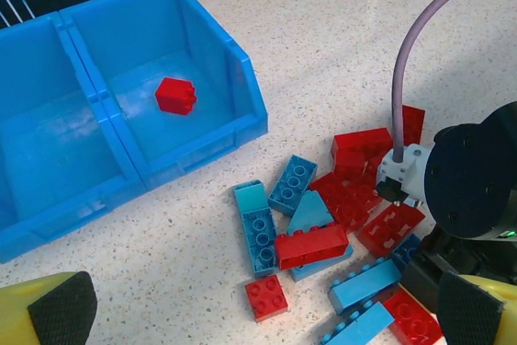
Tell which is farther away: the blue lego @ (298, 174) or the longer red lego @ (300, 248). The blue lego.
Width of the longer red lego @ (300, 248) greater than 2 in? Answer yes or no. No.
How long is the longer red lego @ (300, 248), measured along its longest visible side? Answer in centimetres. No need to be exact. Around 6 cm.
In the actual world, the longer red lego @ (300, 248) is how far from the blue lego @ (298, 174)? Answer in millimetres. Around 114 mm.
